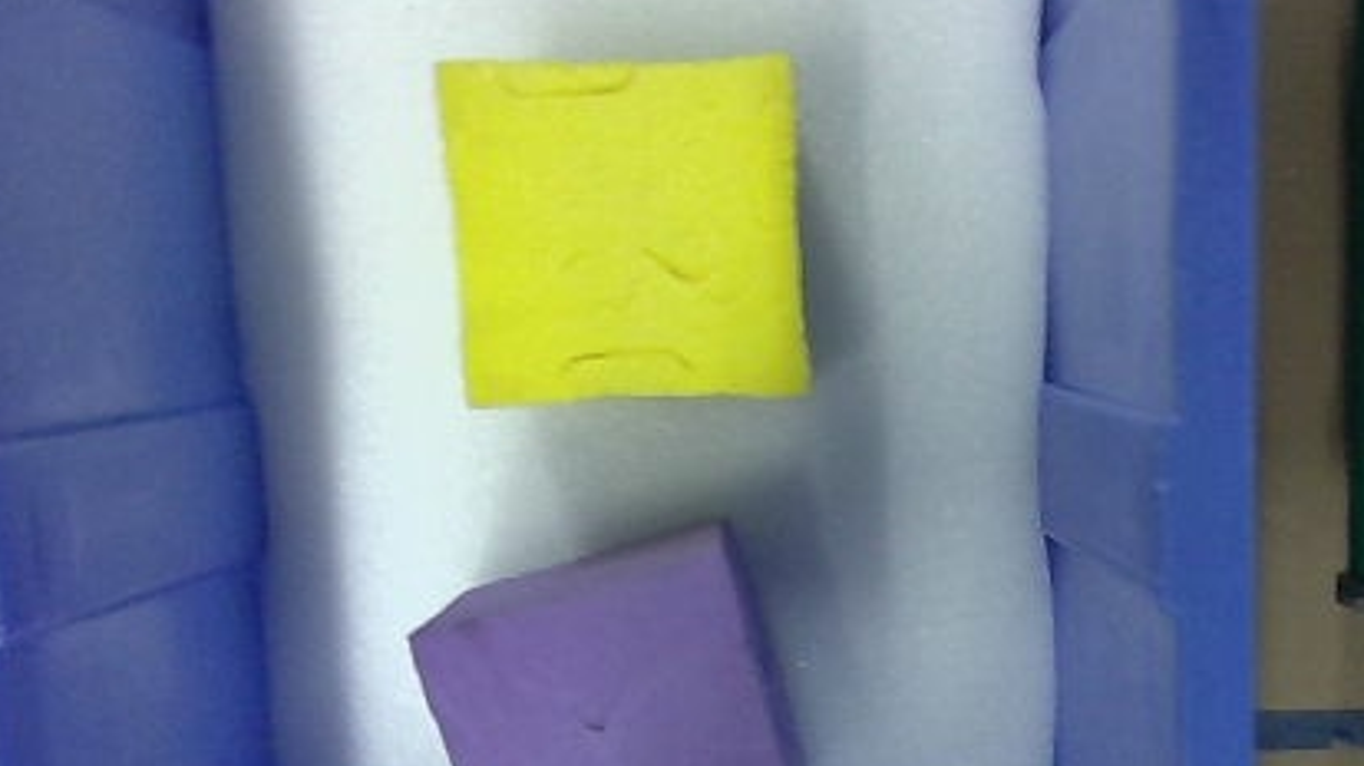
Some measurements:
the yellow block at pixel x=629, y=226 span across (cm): 5.7
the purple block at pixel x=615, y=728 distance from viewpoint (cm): 27.2
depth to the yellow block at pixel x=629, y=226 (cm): 25.9
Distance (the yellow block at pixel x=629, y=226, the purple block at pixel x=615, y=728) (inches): 3.4
